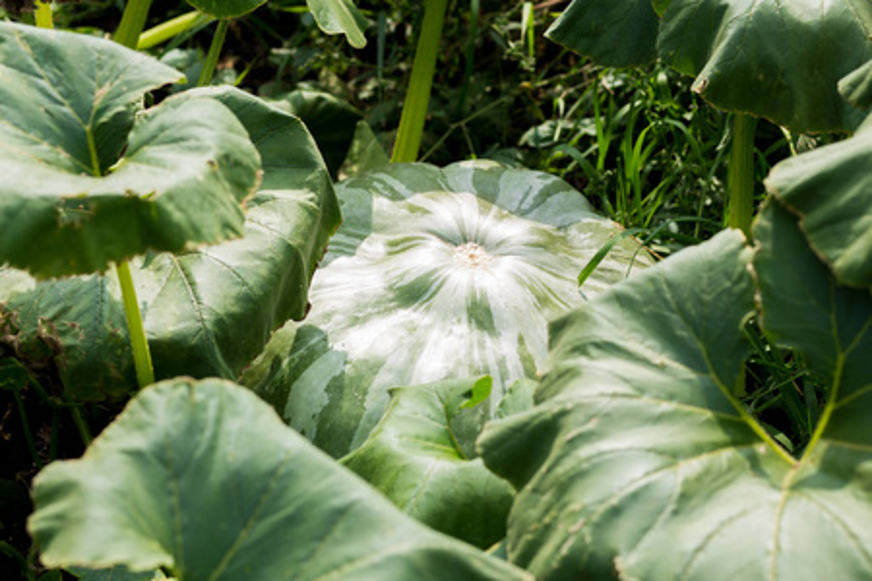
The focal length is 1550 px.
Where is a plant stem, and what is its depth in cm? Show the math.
Position in the image: (136, 326)
Endpoints: (123, 260), (148, 384)
Apparent size = sqrt((148 - 123)**2 + (384 - 260)**2) = 126 px
Actual size ~ 9.3 cm
Distance from the camera = focal length * actual size / apparent size = 1550 * 9.3 / 126 = 114.4 cm
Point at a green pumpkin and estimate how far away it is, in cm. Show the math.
Position in the image: (433, 293)
Endpoints: (262, 394), (584, 200)
Apparent size = sqrt((584 - 262)**2 + (394 - 200)**2) = 376 px
Actual size ~ 32.4 cm
Distance from the camera = focal length * actual size / apparent size = 1550 * 32.4 / 376 = 133.6 cm
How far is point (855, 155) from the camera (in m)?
0.993
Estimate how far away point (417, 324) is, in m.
1.300
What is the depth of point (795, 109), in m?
1.207
